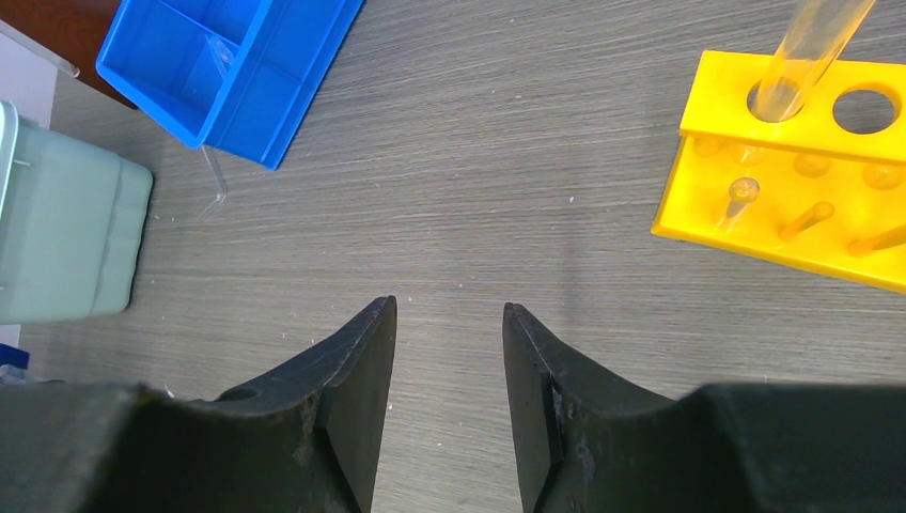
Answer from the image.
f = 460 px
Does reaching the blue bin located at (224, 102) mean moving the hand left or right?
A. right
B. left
B
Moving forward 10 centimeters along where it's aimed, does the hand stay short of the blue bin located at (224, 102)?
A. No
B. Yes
B
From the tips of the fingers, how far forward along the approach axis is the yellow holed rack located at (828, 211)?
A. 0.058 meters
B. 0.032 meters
A
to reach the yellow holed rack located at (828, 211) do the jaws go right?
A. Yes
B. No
A
